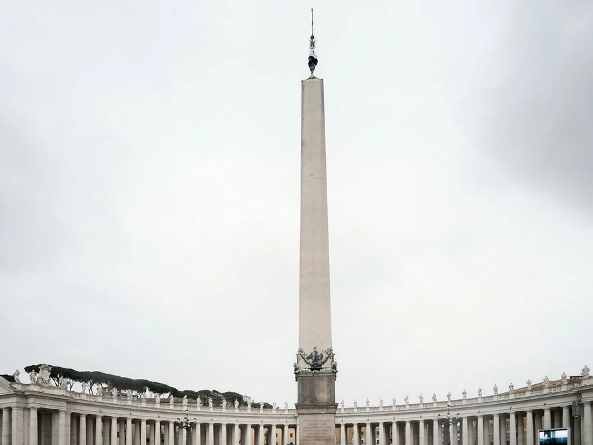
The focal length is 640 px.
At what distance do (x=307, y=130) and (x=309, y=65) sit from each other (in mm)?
2336

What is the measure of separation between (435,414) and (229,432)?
23666mm

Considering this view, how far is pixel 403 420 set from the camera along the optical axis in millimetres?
68123

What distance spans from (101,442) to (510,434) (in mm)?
38934

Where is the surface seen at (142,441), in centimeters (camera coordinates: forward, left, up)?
(6465, 1575, -2230)

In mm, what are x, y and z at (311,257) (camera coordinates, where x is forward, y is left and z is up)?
(19744, -469, -1091)

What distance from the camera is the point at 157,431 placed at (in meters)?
66.2

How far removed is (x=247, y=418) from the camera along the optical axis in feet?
237

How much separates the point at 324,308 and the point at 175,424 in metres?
60.6

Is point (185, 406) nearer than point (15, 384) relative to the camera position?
No

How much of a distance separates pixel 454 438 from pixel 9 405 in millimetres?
41951

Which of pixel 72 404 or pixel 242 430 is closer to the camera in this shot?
pixel 72 404

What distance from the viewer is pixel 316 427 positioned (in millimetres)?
18872

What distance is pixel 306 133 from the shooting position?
68.7 feet

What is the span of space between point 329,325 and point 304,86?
7945mm

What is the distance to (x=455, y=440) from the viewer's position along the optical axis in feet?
210

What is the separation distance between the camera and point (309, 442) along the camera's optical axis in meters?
18.8

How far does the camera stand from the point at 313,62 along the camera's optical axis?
2148cm

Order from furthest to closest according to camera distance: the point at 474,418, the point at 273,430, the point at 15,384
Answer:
the point at 273,430 > the point at 474,418 > the point at 15,384

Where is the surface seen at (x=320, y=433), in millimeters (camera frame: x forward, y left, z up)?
(18858, -702, -6243)

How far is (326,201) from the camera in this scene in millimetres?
20392

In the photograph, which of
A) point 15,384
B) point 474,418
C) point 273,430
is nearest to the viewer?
point 15,384

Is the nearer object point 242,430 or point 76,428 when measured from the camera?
point 76,428
